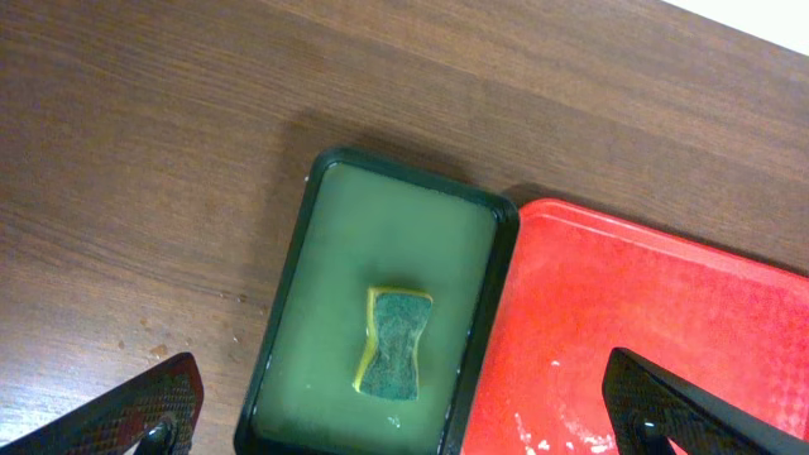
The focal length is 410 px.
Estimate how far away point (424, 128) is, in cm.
40.0
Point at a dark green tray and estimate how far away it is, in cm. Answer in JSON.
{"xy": [507, 233], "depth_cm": 37.8}
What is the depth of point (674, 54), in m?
0.452
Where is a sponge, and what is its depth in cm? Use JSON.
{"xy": [386, 379], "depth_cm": 35.2}
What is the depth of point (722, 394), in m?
0.437
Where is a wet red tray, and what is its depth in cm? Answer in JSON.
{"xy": [613, 285], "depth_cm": 42.2}
